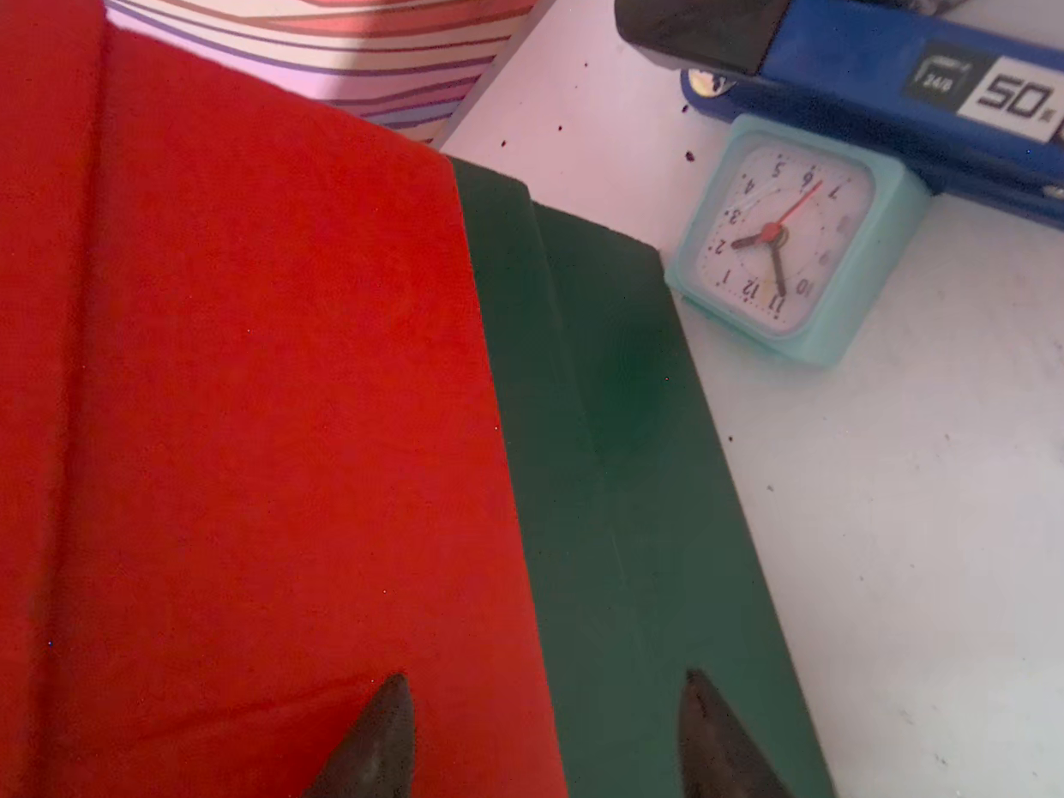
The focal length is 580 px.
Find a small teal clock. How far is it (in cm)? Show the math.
Pixel: (813, 207)
Edge pixels: (704, 196), (887, 278)
Size in pixels = √((887 - 704)² + (278 - 196)²) = 201 px
Physical size ≈ 6.4 cm
Distance = focal length · physical size / size in pixels = 580 · 6.4 / 201 = 18.5 cm
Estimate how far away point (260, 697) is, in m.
0.089
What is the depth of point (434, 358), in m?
0.136
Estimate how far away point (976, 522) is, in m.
0.164
